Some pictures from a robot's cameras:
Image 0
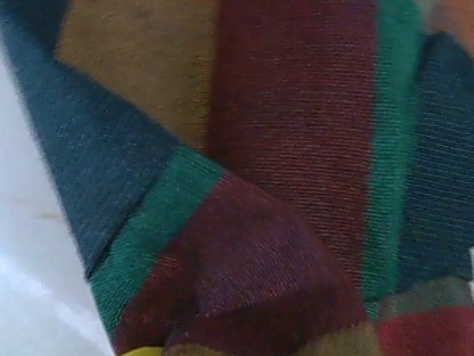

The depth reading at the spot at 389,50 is 15.9 cm.
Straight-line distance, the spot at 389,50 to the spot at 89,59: 8.9 cm.
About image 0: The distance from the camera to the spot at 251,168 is 15.1 cm.
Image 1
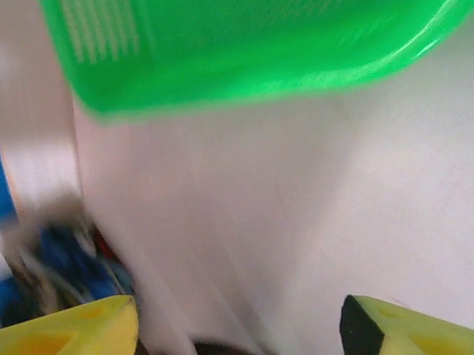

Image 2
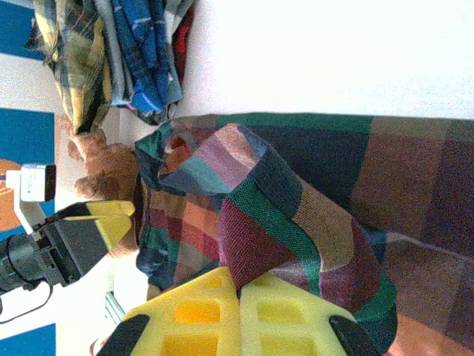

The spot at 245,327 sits 6.1 cm from the camera.
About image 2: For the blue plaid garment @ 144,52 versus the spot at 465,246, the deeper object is the blue plaid garment @ 144,52.
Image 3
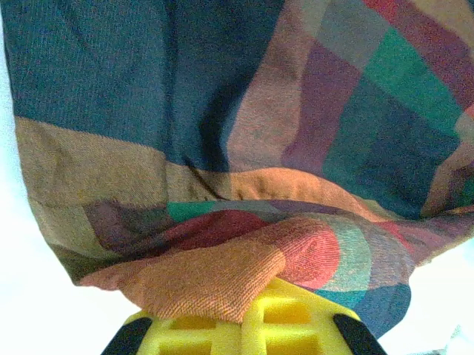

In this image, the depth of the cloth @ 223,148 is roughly 17.7 cm.
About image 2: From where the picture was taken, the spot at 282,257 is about 9.0 cm away.
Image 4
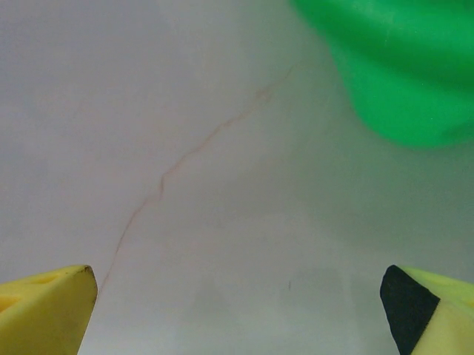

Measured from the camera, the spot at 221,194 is 15.5 cm away.
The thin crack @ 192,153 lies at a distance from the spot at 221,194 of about 3.2 cm.
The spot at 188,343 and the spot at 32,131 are 18.1 cm apart.
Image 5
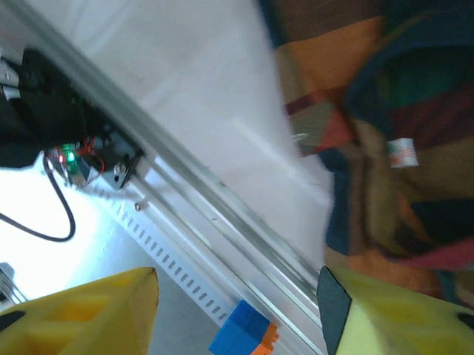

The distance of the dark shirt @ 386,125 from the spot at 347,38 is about 5.9 cm.
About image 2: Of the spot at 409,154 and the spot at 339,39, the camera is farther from the spot at 339,39.
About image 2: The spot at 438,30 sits 20.3 cm from the camera.
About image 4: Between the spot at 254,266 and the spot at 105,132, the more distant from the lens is the spot at 105,132.
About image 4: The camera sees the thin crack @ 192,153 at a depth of 16.9 cm.
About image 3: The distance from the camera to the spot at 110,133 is 13.6 cm.
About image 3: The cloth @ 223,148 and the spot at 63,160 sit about 8.4 cm from each other.
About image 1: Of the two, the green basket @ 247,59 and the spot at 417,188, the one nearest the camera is the spot at 417,188.
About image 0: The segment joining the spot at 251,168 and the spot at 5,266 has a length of 9.3 cm.
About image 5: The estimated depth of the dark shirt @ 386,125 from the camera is 18.1 cm.
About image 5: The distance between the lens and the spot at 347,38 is 17.7 cm.
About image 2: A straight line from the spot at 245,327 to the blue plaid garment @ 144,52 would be 40.4 cm long.
